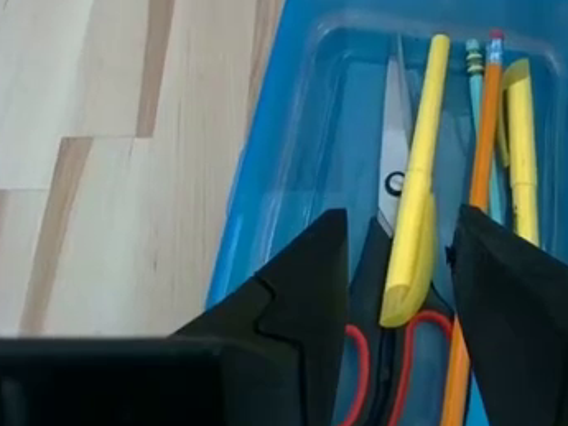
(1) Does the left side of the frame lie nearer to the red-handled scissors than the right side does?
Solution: No.
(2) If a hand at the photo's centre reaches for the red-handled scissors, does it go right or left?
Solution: Right.
